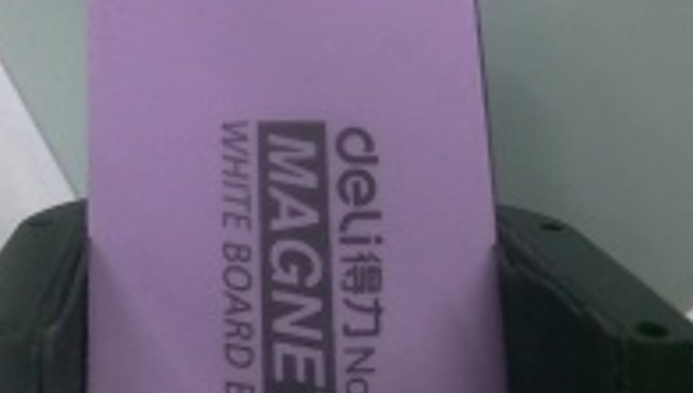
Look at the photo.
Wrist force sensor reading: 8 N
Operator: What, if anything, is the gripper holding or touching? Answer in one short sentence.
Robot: It appears to be holding a purple Deli whiteboard eraser between its jaws.
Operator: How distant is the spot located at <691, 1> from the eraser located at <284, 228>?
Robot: ~2.7in
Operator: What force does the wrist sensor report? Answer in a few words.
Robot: 8 N
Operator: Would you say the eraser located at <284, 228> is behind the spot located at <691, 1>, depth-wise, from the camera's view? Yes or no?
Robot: No
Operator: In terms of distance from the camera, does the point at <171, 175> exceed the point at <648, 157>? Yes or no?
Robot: No
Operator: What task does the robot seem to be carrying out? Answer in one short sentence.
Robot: It seems to be picking up or moving a purple whiteboard eraser.
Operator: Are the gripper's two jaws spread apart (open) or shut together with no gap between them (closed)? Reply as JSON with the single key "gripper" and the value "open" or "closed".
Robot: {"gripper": "open"}
